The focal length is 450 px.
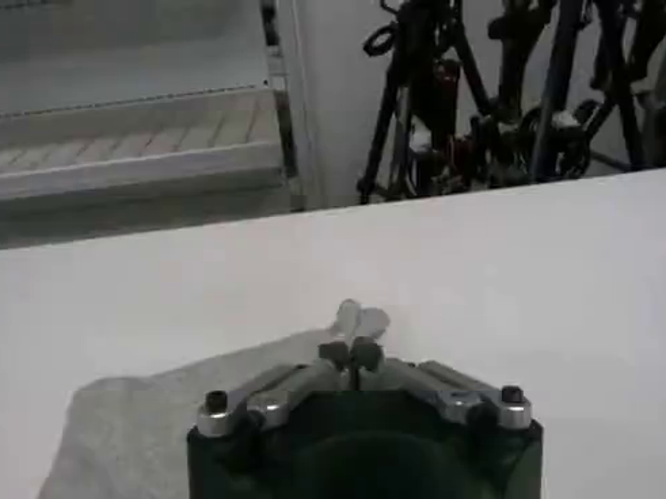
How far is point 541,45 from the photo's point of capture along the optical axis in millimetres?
809

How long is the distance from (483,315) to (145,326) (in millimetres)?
189

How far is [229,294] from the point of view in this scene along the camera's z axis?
276 mm

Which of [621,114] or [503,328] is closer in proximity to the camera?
[503,328]

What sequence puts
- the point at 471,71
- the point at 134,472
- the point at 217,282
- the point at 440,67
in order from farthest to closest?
the point at 471,71 > the point at 440,67 > the point at 217,282 > the point at 134,472

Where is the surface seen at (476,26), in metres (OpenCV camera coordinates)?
(0.342, -0.529, 1.066)

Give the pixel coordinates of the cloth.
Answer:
[132,421]

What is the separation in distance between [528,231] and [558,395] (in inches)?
5.49

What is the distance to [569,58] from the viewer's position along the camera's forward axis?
2.626 ft

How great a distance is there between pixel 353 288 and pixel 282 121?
1.190 feet

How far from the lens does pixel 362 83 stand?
1.110 m

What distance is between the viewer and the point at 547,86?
2.668ft

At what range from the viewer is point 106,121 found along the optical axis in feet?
2.961

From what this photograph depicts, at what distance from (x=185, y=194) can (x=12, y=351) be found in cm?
88.2

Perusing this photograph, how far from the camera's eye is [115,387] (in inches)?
8.67

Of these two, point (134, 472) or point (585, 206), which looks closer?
point (134, 472)

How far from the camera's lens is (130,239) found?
35.0 cm

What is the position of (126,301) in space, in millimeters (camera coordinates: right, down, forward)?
(-129, 33, 282)
